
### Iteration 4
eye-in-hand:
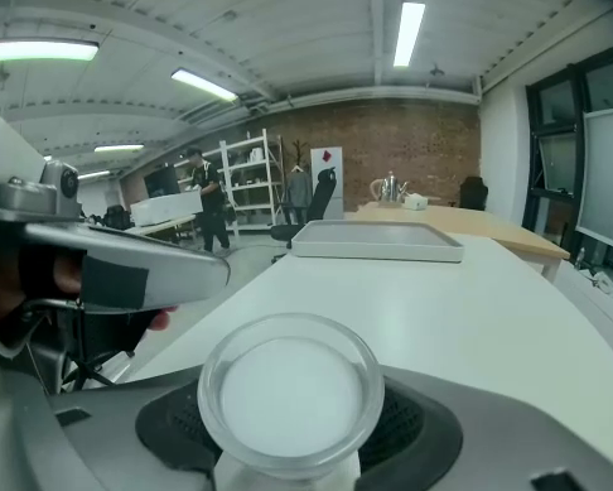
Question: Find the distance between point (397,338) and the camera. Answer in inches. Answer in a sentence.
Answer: The distance from the camera to point (397,338) comes out to 7.1 inches.

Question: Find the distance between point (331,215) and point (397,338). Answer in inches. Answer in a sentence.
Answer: Measured in 3D, the distance from point (331,215) to point (397,338) is 132.8 inches.

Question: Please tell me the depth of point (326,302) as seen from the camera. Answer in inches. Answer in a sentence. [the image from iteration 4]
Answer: The z-distance from the camera to point (326,302) is 10.1 inches.


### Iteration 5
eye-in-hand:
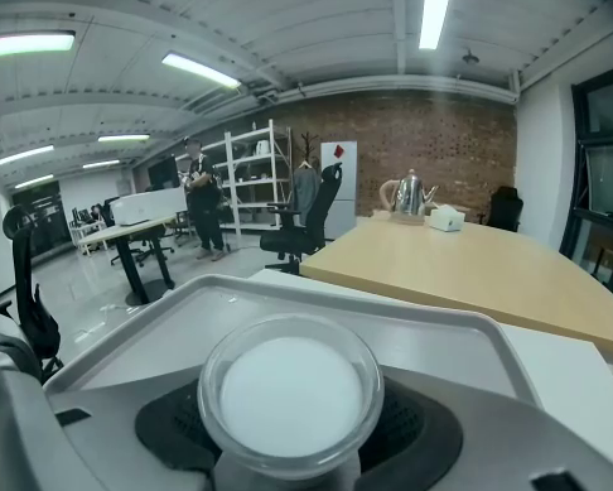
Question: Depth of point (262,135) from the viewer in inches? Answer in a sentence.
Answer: Judging by eye, point (262,135) is 123.1 inches from the camera.

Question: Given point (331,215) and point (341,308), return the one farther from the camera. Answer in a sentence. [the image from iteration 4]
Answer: Between point (331,215) and point (341,308), the greater distance from the camera belongs to point (331,215).

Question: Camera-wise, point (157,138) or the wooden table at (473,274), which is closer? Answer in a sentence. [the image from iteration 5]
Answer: Comparing point (157,138) with the wooden table at (473,274), the nearer to the camera is the wooden table at (473,274).

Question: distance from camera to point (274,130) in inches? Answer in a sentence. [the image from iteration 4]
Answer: The camera sees point (274,130) at a depth of 148.8 inches.

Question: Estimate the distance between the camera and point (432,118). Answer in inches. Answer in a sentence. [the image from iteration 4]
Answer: Relative to the camera, point (432,118) sits at a depth of 113.0 inches.

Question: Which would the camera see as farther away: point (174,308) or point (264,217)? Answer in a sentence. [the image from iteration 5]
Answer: Comparing point (174,308) with point (264,217), the object at greater depth is point (264,217).

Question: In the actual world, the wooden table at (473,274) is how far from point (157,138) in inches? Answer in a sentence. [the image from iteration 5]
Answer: The estimated distance from point (157,138) to the wooden table at (473,274) is 254.7 inches.

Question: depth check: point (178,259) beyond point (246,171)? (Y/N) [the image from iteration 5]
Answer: N

